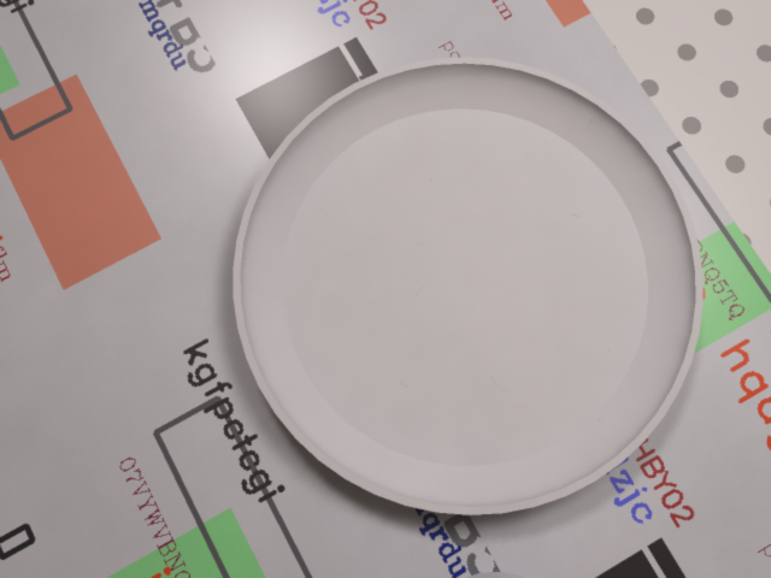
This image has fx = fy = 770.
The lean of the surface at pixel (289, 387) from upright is 55 deg.
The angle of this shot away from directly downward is 12 deg.
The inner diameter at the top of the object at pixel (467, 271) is 172 mm.
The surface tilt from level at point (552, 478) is 42 deg.
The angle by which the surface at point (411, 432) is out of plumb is 90 deg.
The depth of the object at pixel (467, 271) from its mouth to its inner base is 12 mm.
